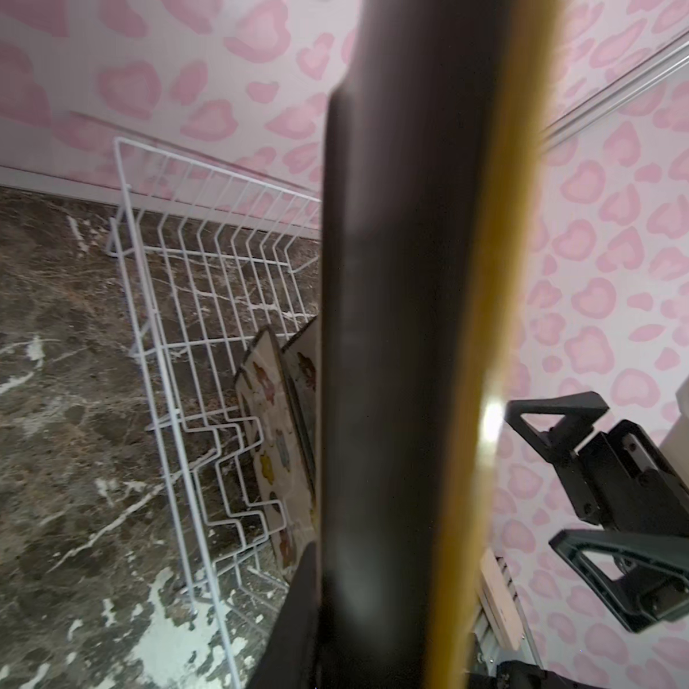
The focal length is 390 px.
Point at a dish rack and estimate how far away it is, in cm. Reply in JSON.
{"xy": [209, 247], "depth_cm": 53.9}
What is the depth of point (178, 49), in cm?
35.6
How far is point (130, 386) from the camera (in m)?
0.401
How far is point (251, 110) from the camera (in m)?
0.450
